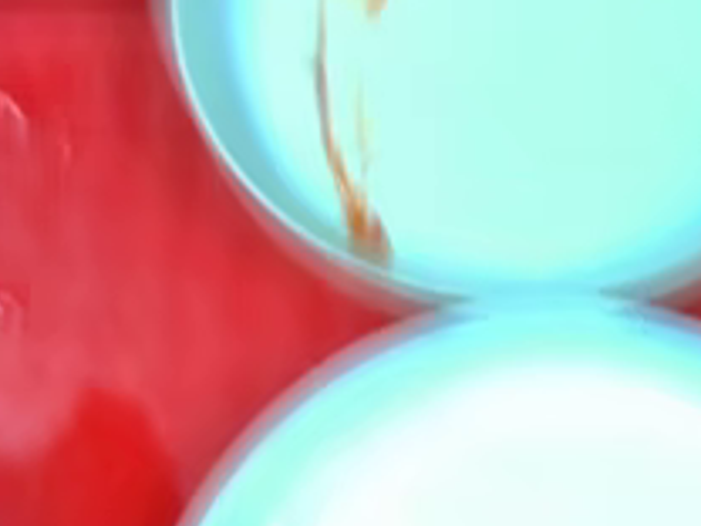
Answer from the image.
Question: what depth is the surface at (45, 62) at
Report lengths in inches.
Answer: roughly 12.8 in

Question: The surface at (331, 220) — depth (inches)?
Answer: roughly 11.3 in

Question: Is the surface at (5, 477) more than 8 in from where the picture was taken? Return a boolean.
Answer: true

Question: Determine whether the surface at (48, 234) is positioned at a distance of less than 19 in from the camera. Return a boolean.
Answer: true

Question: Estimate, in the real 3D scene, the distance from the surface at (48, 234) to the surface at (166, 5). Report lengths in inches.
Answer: roughly 2.7 in

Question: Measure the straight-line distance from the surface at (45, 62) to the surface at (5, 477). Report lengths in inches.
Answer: roughly 4.6 in

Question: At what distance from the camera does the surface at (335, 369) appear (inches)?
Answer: roughly 11.1 in

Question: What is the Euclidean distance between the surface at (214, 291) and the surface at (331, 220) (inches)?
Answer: roughly 1.4 in

